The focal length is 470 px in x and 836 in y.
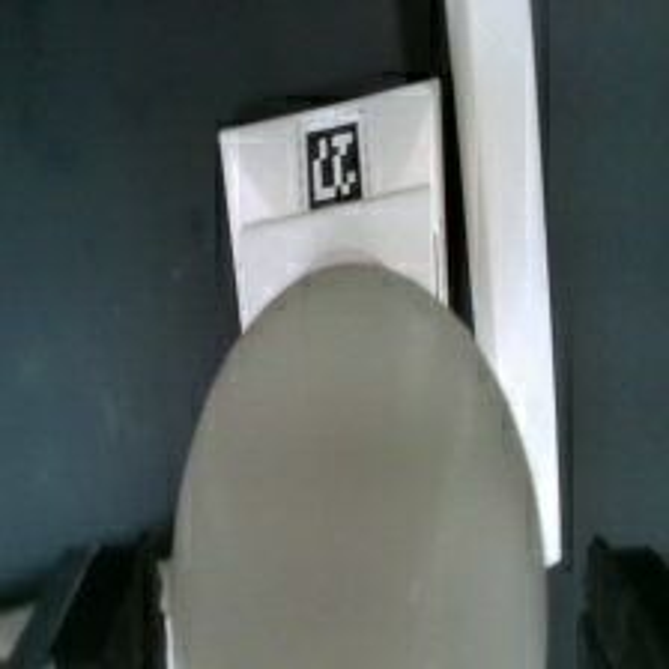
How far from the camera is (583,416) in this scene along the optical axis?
0.692ft

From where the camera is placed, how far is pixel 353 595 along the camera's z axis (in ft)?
0.24

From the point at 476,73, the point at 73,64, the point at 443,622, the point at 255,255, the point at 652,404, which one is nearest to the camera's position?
the point at 443,622

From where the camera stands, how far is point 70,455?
0.21 meters

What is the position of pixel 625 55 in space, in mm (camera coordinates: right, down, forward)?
(114, -61, 188)

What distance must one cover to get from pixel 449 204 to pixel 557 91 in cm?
4.9

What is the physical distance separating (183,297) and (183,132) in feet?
0.13

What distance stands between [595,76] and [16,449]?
0.859ft

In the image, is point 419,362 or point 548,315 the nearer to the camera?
point 419,362

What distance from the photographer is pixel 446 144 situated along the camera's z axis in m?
0.19

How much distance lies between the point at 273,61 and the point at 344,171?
4.0 cm

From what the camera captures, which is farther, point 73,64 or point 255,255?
point 73,64

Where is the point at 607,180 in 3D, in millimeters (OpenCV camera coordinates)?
(111, -34, 195)

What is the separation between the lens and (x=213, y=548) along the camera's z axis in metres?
0.07

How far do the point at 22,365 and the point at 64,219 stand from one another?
0.04 metres

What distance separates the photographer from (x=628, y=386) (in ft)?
0.69

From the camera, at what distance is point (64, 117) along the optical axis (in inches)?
7.44

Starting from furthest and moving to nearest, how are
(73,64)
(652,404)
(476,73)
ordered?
(652,404) > (73,64) > (476,73)

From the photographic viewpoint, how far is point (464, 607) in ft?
0.24

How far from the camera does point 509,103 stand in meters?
0.16

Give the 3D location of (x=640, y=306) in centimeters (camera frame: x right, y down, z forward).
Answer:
(13.0, -0.6, 20.4)

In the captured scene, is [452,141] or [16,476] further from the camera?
[16,476]

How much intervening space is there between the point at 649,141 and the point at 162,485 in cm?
22.4
